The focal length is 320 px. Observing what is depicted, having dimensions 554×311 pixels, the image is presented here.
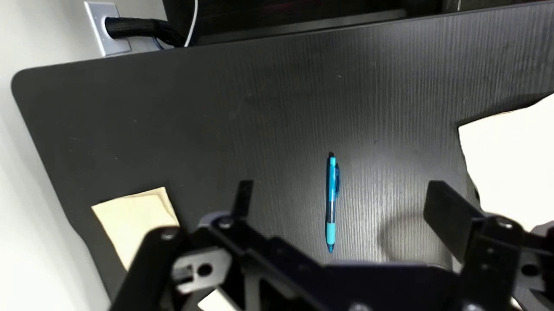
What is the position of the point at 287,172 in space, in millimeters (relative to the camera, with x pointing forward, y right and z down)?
(393, 10, 20)

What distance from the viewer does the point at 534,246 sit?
0.11m

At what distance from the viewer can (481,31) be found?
1.044 feet

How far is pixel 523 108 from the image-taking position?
13.58 inches

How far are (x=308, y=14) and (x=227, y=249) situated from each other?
40.15 inches

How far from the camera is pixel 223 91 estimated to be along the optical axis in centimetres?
35.8

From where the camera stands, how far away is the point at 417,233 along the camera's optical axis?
16.33 inches

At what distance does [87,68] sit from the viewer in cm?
35.9

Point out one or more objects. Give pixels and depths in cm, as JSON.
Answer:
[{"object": "pen", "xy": [331, 203], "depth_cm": 40.1}]

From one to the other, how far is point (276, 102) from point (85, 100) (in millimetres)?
224

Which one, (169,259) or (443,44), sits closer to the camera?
(169,259)

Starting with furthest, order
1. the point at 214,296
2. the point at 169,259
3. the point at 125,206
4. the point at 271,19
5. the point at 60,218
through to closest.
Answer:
1. the point at 271,19
2. the point at 60,218
3. the point at 214,296
4. the point at 125,206
5. the point at 169,259

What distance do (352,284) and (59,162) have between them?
44.3cm

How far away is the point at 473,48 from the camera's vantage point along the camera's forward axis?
1.065ft

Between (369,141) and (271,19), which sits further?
(271,19)

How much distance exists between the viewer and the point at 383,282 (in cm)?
8.9

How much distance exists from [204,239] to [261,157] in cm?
27.5

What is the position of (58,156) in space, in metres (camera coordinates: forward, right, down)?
(0.403, -0.279, 0.000)
